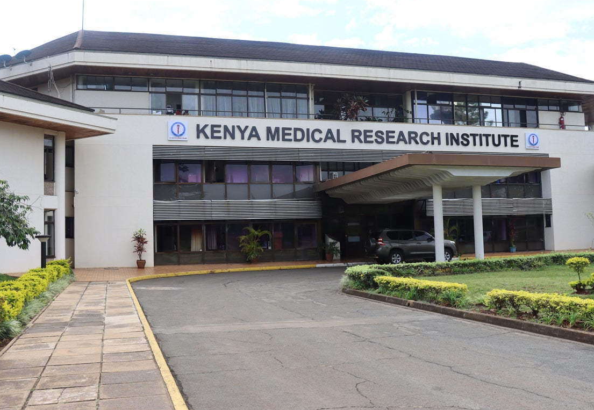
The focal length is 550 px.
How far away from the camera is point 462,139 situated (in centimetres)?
2979

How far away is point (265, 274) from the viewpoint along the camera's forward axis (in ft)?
75.8

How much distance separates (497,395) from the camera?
5676 mm

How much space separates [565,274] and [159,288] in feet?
41.2

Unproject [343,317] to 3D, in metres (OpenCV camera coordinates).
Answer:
(0.95, 2.29, 11.33)

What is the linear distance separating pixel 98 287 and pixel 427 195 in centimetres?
1406

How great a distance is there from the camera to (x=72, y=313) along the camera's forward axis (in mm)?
11661

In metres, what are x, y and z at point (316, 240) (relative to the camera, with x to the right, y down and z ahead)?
(1.01, 1.84, 28.78)

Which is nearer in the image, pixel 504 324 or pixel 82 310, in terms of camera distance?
pixel 504 324

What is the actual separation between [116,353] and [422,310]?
6.81 meters

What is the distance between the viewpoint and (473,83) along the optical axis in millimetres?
30063

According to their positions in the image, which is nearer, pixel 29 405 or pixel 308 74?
pixel 29 405

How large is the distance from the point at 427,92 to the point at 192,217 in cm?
1463

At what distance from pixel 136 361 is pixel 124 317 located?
13.5 feet

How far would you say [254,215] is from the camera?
2734 centimetres

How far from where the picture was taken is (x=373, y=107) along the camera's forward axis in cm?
3051

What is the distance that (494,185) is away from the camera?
31.3 m

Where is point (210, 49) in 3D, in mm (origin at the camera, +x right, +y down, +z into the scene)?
(-4659, -8422, 30006)

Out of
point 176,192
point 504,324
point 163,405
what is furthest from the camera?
point 176,192

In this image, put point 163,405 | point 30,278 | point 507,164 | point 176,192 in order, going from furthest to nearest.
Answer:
1. point 176,192
2. point 507,164
3. point 30,278
4. point 163,405

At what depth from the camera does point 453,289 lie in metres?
12.0

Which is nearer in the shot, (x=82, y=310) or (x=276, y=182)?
(x=82, y=310)

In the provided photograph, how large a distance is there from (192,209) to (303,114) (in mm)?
7617
